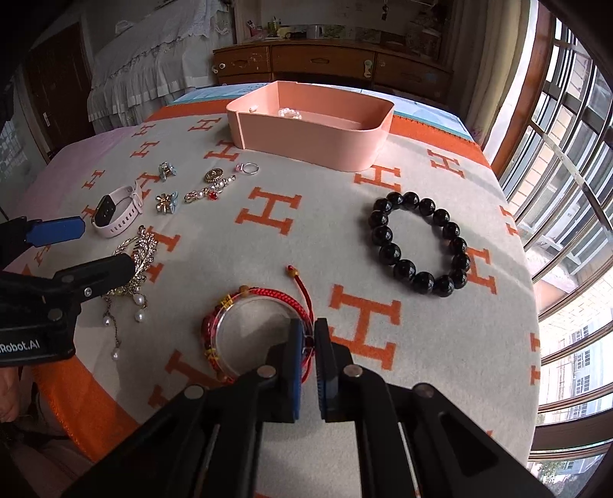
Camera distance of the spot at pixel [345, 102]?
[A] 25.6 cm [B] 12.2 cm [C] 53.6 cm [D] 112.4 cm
A
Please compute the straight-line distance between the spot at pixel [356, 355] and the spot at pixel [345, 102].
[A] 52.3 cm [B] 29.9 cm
B
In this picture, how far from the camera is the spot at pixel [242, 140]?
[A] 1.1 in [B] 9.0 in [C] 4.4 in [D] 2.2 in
B
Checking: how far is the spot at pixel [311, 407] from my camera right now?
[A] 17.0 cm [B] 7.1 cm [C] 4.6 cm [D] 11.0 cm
D
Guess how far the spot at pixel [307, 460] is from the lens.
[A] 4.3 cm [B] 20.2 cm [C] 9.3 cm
C
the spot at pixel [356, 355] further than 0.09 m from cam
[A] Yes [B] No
A
